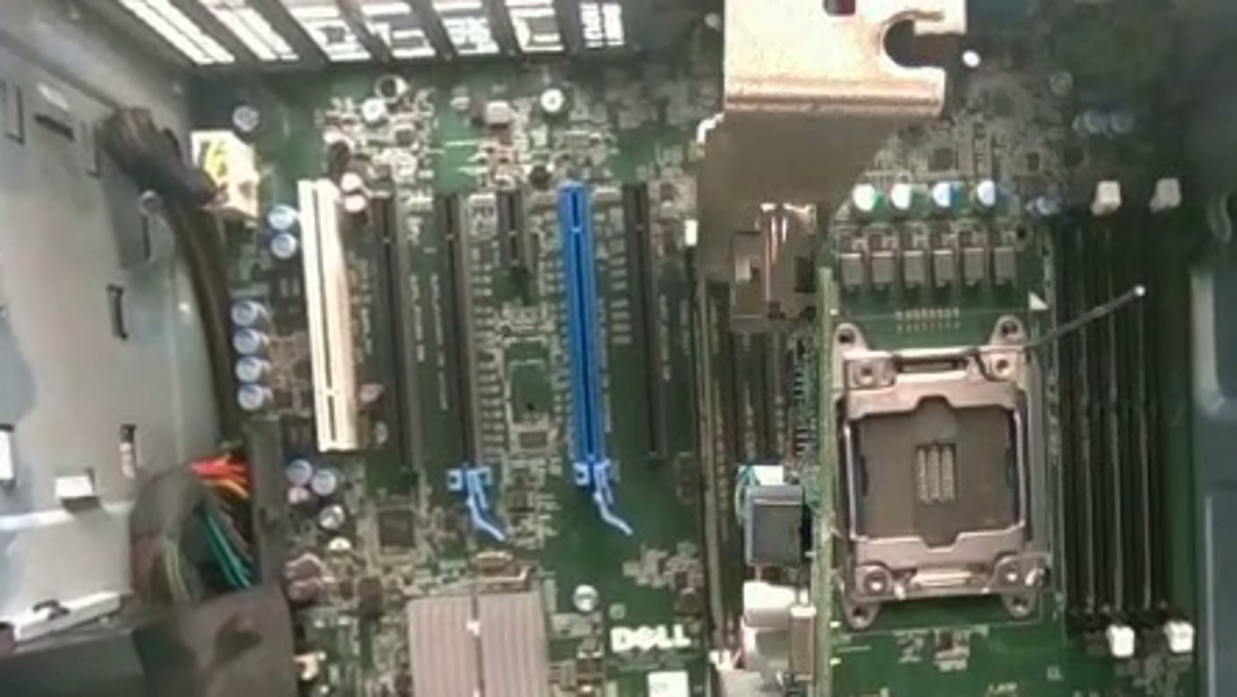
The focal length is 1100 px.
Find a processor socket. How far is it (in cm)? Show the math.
Location: (943, 475)
Endpoints: (935, 350), (947, 595)
Size in the image = √((947 − 935)² + (595 − 350)²) = 245 px
Real size ≈ 8.3 cm
Distance from the camera = focal length × real size / size in the image = 1100 × 8.3 / 245 = 37.3 cm
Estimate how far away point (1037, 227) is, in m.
0.371
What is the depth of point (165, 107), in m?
0.336
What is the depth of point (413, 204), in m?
0.361
